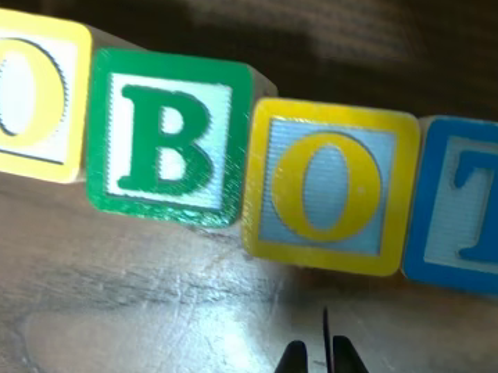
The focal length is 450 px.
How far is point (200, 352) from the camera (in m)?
0.122
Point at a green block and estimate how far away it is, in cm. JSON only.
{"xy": [169, 100], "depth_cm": 8.1}
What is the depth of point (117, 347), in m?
0.123
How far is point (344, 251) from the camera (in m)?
0.083
